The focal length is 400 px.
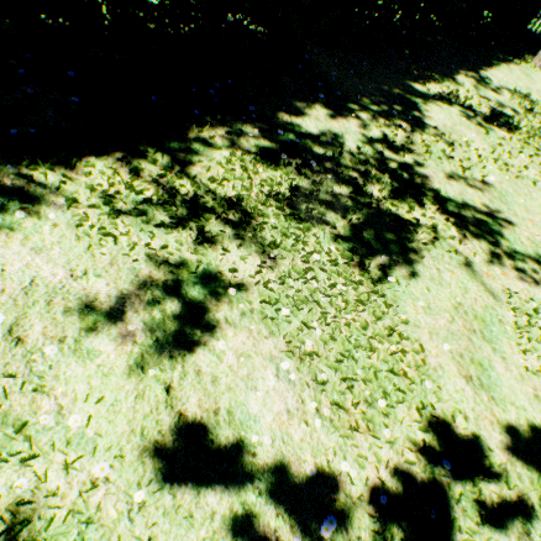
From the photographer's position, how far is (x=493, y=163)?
7848 millimetres

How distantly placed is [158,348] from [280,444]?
4.37 ft

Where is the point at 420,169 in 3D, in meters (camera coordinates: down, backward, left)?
(-1.74, -6.76, -2.63)

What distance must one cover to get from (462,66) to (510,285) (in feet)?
26.9

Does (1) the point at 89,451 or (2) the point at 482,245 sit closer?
(1) the point at 89,451

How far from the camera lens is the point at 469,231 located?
20.0 ft

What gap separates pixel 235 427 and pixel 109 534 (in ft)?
3.57

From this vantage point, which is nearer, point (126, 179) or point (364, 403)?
point (364, 403)

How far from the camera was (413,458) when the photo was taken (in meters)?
3.56

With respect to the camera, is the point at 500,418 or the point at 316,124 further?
the point at 316,124

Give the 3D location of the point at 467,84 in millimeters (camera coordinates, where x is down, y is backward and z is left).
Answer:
(-4852, -10141, -5187)

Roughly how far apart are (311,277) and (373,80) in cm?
589

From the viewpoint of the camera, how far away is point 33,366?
3139mm

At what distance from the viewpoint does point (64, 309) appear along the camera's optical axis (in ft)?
11.4

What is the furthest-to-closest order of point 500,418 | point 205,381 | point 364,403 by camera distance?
point 500,418 > point 364,403 > point 205,381

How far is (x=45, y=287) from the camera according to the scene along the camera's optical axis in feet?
11.6

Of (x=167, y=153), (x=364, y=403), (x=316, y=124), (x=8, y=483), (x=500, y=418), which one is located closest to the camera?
(x=8, y=483)

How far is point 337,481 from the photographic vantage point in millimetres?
3252

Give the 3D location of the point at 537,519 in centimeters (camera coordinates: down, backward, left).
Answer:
(238, -355, -257)

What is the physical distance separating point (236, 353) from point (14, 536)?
1.93m

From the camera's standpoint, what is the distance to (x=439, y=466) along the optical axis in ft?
11.8

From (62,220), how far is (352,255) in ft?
10.4

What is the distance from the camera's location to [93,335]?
341 cm
